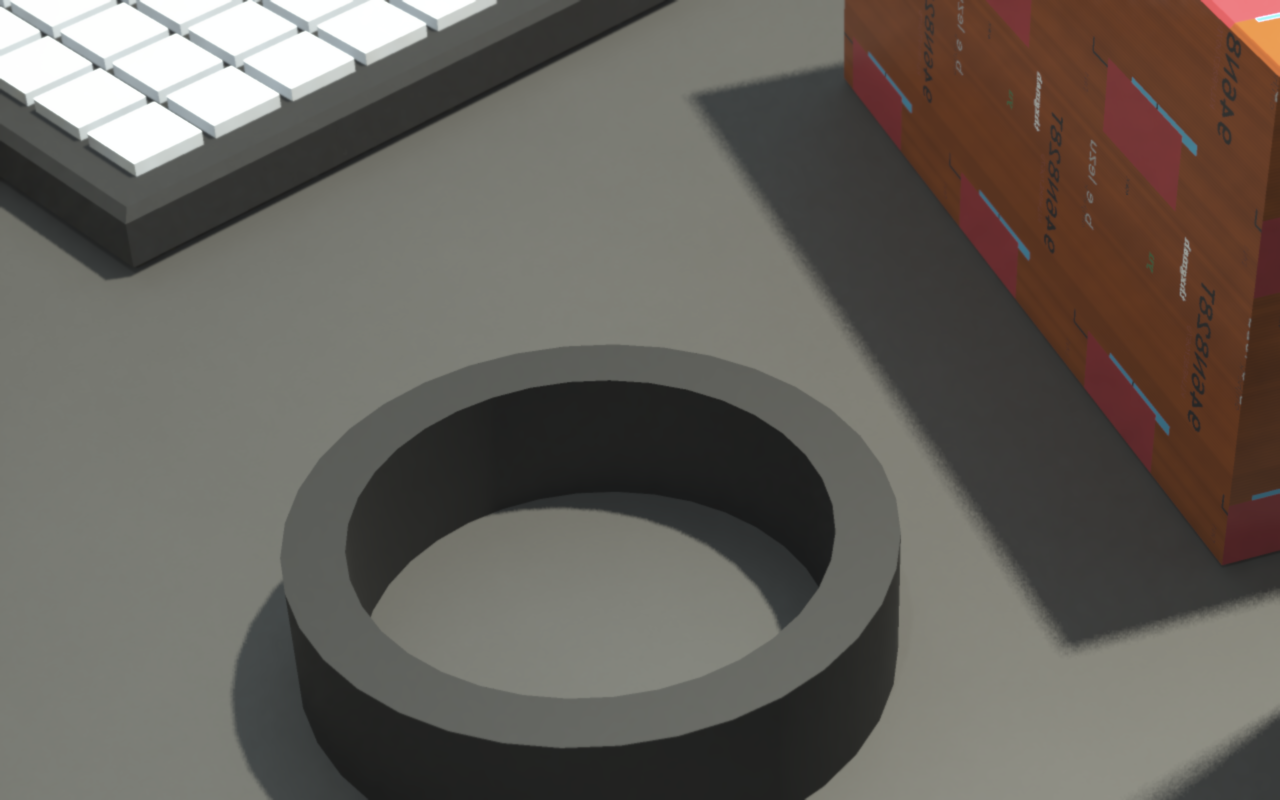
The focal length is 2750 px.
Checking the spot at 1213,67 against the spot at 893,118, the farther from the camera turns out to be the spot at 893,118.
The camera sees the spot at 1173,490 at a depth of 460 millimetres.
Of the spot at 881,322 and the spot at 498,780, the one in front from the camera's view is the spot at 498,780.
